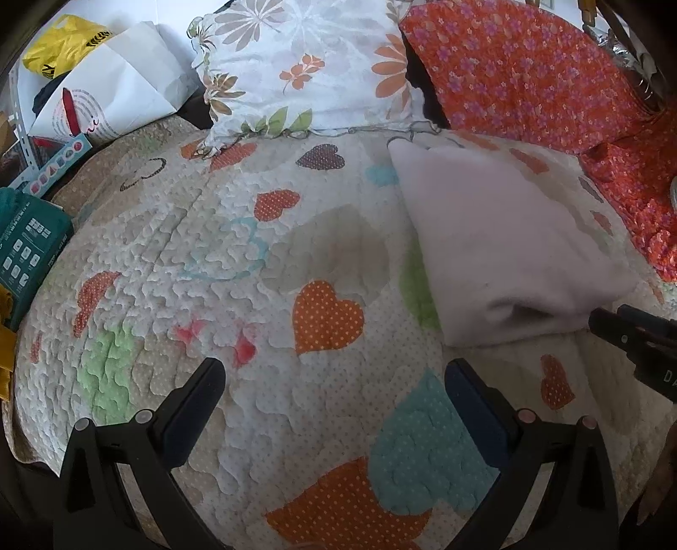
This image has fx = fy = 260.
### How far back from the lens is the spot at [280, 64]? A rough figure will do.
0.34 meters from the camera.

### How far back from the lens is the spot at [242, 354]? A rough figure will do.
0.17 meters from the camera.

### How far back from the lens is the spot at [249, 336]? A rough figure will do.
0.18 meters from the camera.

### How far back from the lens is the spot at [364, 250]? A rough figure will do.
0.23 meters from the camera.

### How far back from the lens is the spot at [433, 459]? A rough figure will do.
0.12 meters from the camera.

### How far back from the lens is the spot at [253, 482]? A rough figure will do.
0.11 meters from the camera.

